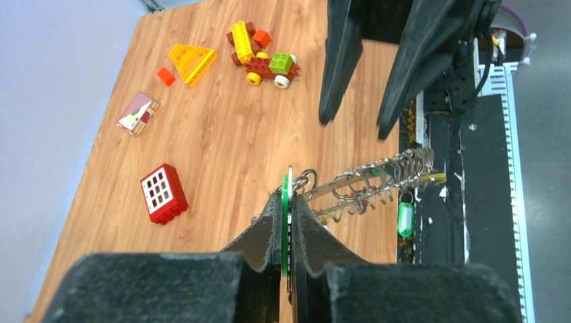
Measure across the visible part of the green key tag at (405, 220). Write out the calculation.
True size ≈ 5.0 cm
Endpoints: (405, 202), (405, 237)
Size in the image = 237 - 202 = 35 px
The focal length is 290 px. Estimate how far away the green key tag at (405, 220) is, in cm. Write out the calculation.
Depth = focal length × true size / size in the image = 290 × 5.0 / 35 = 41.4 cm
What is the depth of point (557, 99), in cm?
39.2
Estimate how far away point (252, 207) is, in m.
0.498
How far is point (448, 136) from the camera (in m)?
0.426
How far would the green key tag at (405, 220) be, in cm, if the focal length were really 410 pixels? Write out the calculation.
Depth = focal length × true size / size in the image = 410 × 5.0 / 35 = 58.6 cm
